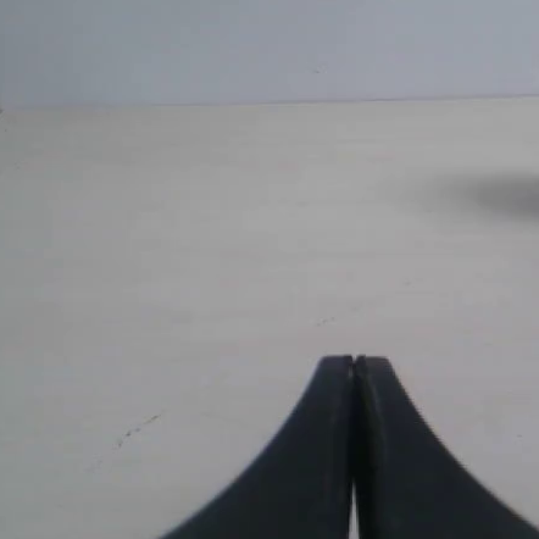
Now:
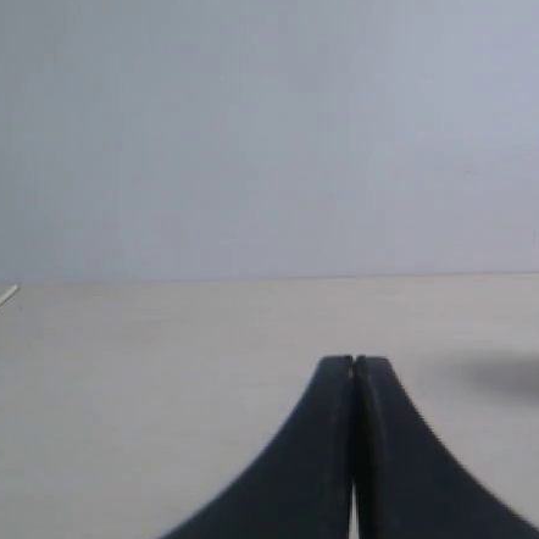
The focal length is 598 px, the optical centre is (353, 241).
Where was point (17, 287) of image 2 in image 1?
[1, 110]
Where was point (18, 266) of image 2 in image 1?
out of view
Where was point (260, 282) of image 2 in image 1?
[257, 106]
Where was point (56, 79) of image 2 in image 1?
out of view
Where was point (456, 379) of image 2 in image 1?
[463, 200]
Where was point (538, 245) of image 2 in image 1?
out of view
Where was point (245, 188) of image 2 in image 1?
out of view
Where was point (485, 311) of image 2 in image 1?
[495, 134]
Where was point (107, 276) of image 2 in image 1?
[94, 98]
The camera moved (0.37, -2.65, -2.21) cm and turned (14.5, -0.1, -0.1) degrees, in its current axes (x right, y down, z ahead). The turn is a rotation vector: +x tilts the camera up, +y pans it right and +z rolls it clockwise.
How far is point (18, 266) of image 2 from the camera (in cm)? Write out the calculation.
Same point in image 1: out of view, so can't triangulate
Depth ≈ 69.1 cm
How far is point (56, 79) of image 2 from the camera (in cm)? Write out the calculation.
Same point in image 1: out of view, so can't triangulate
Depth ≈ 61.0 cm
